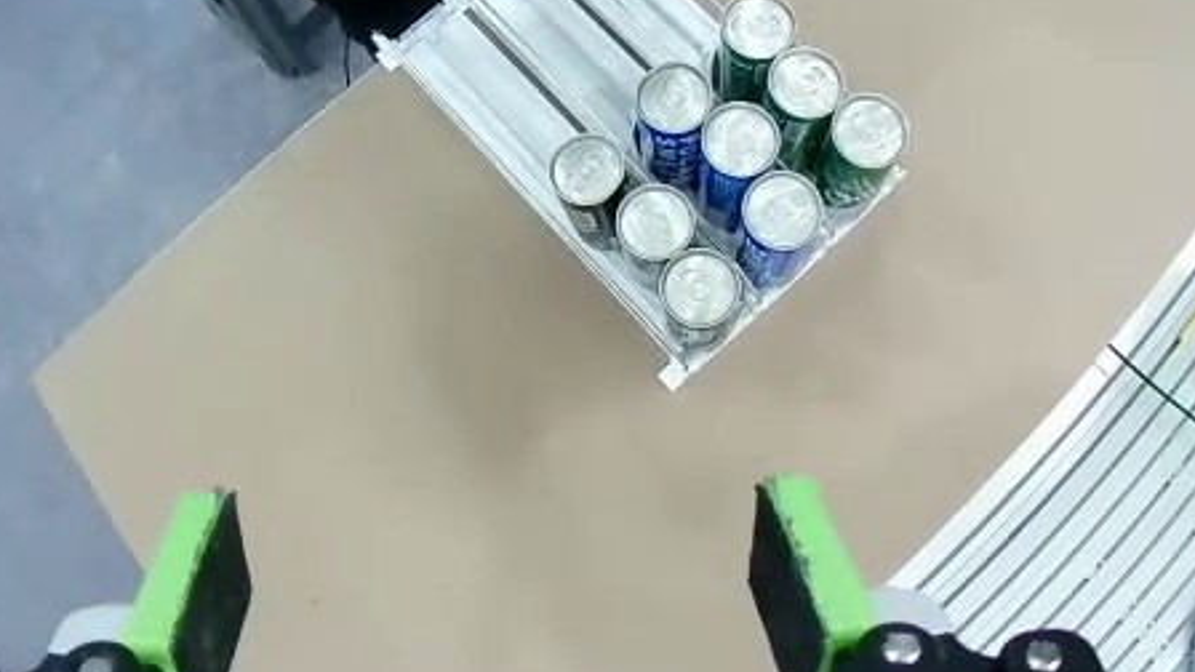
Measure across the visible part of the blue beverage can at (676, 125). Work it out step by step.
Actual span: about 4.2 cm
Edges: (638, 119), (701, 130)
Span in pixels = sqrt((701 - 638)^2 + (130 - 119)^2) = 64 px
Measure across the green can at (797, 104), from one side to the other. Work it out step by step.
Actual span: about 6.5 cm
Edges: (782, 140), (820, 52)
Span in pixels = sqrt((820 - 782)^2 + (140 - 52)^2) = 96 px
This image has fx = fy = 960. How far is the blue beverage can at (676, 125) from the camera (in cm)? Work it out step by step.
Depth = focal length * actual span / span in pixels = 960 * 4.2 / 64 = 63.0 cm
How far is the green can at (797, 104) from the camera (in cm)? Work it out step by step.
Depth = focal length * actual span / span in pixels = 960 * 6.5 / 96 = 65.0 cm
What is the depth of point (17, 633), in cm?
160.7
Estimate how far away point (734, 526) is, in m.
0.674
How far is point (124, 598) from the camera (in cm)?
160.6
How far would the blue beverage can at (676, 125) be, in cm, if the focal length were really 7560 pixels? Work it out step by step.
Depth = focal length * actual span / span in pixels = 7560 * 4.2 / 64 = 496.1 cm
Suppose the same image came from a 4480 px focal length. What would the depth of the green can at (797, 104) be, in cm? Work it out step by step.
Depth = focal length * actual span / span in pixels = 4480 * 6.5 / 96 = 303.3 cm
